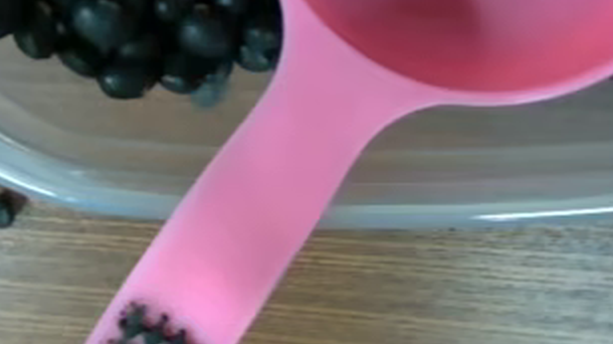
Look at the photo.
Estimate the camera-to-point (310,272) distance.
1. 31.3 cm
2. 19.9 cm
2. 19.9 cm

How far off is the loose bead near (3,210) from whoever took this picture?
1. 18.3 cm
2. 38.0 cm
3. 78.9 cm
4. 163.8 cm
1. 18.3 cm

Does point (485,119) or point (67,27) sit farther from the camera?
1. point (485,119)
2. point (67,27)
1. point (485,119)

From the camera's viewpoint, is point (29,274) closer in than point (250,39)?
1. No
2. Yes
1. No

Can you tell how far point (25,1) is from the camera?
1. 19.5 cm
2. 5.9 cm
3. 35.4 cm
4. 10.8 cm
4. 10.8 cm

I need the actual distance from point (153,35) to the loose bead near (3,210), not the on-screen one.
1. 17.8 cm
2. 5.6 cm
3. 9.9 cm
3. 9.9 cm

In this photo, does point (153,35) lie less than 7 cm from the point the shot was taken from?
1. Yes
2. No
2. No

